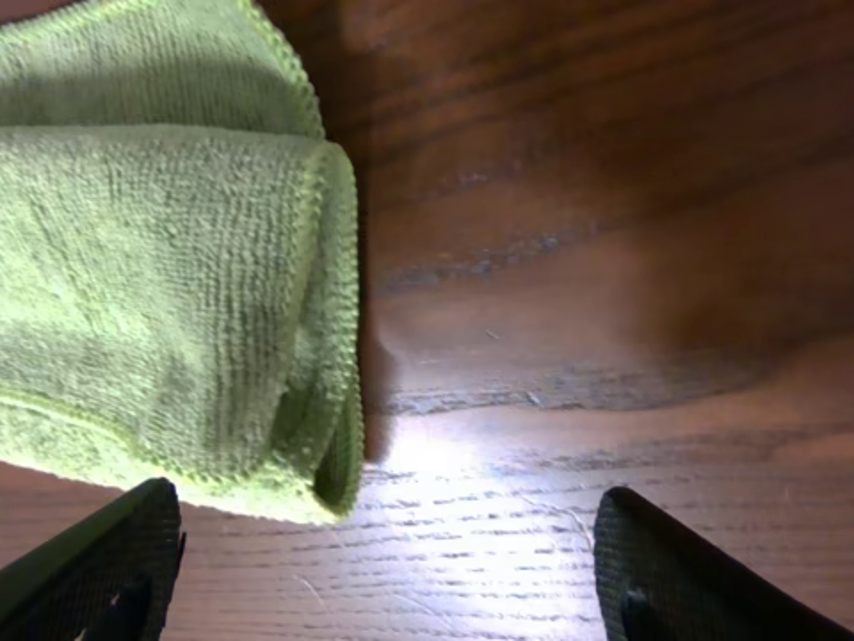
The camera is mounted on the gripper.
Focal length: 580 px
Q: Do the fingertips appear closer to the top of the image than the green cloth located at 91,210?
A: No.
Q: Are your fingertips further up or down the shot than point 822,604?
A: In the shot, the fingertips appear further up.
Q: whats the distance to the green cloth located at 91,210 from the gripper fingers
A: The fingertips are 0.084 m from the green cloth located at 91,210.
